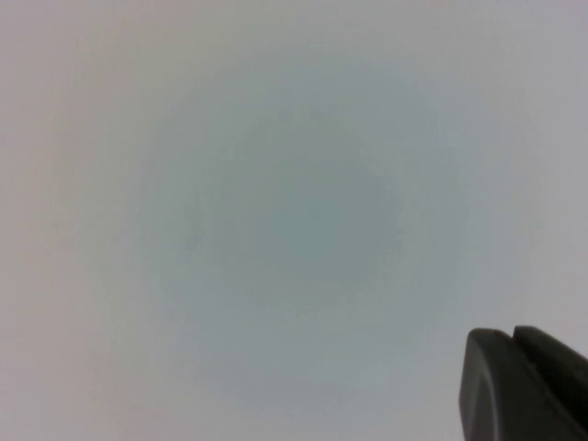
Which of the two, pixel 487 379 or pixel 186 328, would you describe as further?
pixel 186 328

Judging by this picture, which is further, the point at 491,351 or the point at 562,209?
the point at 562,209

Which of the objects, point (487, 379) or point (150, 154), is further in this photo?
point (150, 154)

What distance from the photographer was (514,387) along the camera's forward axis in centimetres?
8.6

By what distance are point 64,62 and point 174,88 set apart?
2.05 inches

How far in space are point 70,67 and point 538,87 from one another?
22.8 centimetres

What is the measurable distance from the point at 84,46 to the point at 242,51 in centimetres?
7.5

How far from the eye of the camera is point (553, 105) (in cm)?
27.5

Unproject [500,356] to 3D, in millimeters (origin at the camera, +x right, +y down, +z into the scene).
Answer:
(36, 22, 96)

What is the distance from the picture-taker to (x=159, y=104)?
276 mm

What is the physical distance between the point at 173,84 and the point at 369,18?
10.2 cm

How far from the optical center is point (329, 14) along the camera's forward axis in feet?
0.909

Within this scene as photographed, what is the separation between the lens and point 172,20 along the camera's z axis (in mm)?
271

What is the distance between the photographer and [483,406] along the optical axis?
9.7 centimetres

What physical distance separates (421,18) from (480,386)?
0.725 ft

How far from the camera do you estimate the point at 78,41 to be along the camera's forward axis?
10.53 inches

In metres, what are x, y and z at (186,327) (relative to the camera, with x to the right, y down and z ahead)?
(-0.054, 0.051, 0.286)

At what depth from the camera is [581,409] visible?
8.5cm

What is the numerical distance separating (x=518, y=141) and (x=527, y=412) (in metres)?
0.227

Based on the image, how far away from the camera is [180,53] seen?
27.3cm

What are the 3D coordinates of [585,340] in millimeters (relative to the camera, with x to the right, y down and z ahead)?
(145, 55, 275)
